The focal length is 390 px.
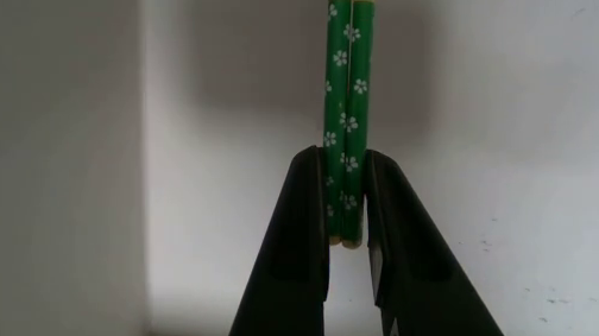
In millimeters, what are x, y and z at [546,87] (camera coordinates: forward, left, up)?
(155, -101, 33)

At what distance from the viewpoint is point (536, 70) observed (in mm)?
153

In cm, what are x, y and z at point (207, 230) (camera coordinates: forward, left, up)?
(18.7, 4.4, -3.0)

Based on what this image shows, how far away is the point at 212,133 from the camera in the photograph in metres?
0.173

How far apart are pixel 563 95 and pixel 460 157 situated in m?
0.047

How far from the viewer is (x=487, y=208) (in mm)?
176

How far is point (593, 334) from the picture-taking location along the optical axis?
0.189 m

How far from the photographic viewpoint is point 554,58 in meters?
0.151

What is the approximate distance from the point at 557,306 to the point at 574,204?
0.180 ft

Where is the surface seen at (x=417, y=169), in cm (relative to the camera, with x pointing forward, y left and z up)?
(17.2, -5.3, 0.0)

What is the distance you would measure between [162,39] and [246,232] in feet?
0.299

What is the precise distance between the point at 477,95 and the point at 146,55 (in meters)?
0.137

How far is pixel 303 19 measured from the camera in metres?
0.152

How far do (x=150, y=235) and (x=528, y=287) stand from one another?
18.6cm

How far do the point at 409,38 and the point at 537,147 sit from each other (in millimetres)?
74

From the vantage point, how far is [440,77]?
15.8 cm

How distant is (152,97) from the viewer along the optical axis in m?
0.169

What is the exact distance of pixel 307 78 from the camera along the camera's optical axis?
0.160 metres
